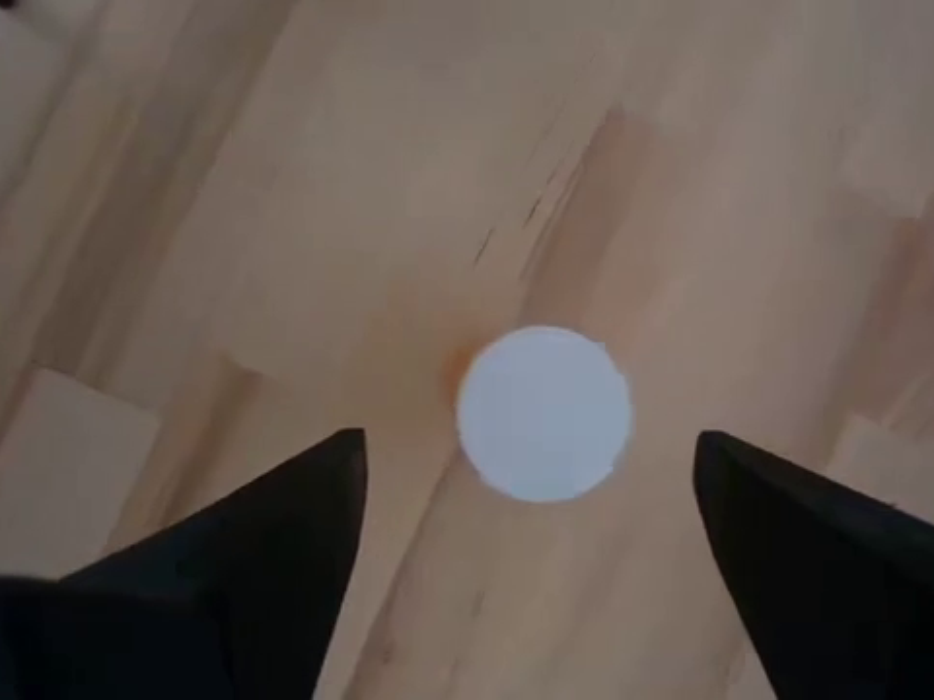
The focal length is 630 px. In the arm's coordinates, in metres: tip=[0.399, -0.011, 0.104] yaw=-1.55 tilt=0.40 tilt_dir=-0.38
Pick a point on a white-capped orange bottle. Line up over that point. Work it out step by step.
White-capped orange bottle: pixel (539, 413)
Where the gripper would land: (495, 436)
Gap right in the picture ≈ 0.012 m
Gap up in the picture ≈ 0.006 m
Picture right, in the arm's axes = (cos(yaw), sin(yaw)) = (cos(-1.55), sin(-1.55)) = (0.021, -1.000)
Picture up, in the arm's axes = (-sin(yaw), cos(yaw)) = (1.000, 0.021)
Move = gap right * picture right + gap up * picture up = 0.012 * (0.021, -1.000) + 0.006 * (1.000, 0.021) = (0.006, -0.012) m
Goal = tip + move = (0.399, -0.011) + (0.006, -0.012) = (0.405, -0.023) m
Length of the move = sqrt(0.006^2 + (-0.012)^2) = 0.013 m
Lined up before the move (within 0.02 m)? 0.013 < 0.02, so yes
